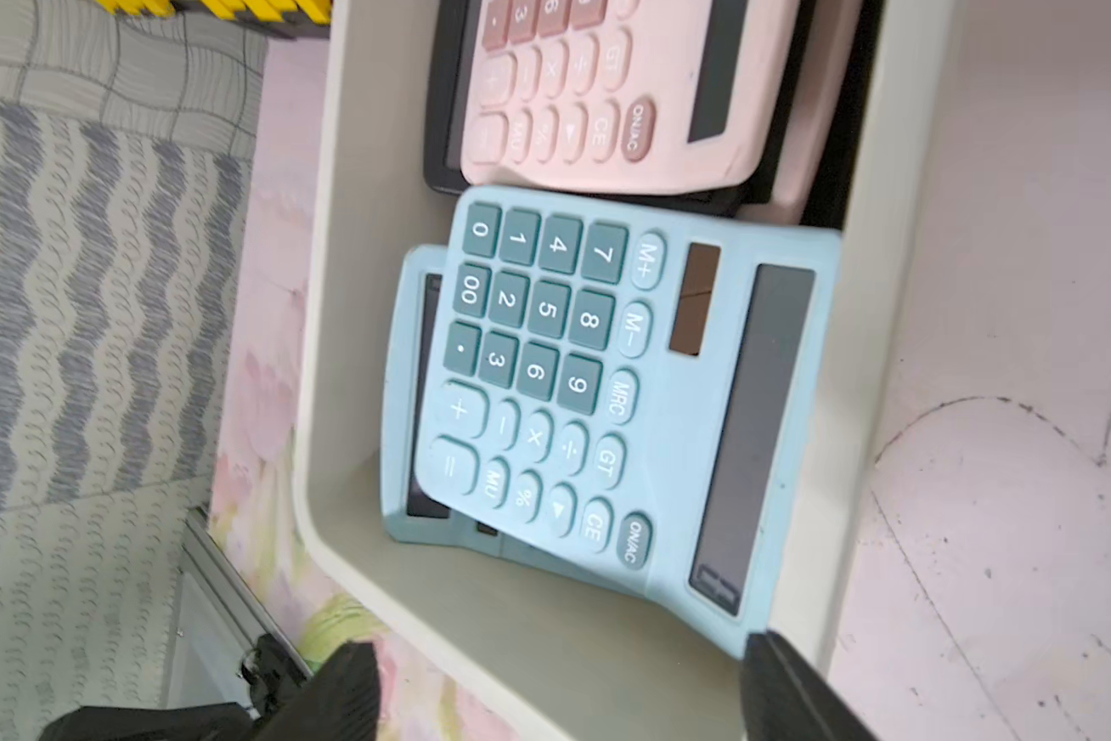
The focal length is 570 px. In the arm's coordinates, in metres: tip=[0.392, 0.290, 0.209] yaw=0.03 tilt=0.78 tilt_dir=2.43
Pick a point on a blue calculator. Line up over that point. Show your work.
Blue calculator: at (617, 410)
Going straight down, the gripper lands at: (742, 537)
Gap right in the picture: about -0.041 m
Gap up in the picture: about 0.033 m
Picture right, in the arm's axes = (cos(yaw), sin(yaw)) = (cos(0.03), sin(0.03)) = (1.000, 0.030)
Picture up, in the arm's axes = (-sin(yaw), cos(yaw)) = (-0.030, 1.000)
Move = gap right * picture right + gap up * picture up = -0.041 * (1.000, 0.030) + 0.033 * (-0.030, 1.000) = (-0.042, 0.032) m
Target = tip + move = (0.392, 0.290) + (-0.042, 0.032) = (0.350, 0.322) m
Length of the move = sqrt((-0.042)^2 + 0.032^2) = 0.053 m
Lined up before the move (within 0.02 m)? 0.053 >= 0.02, so no
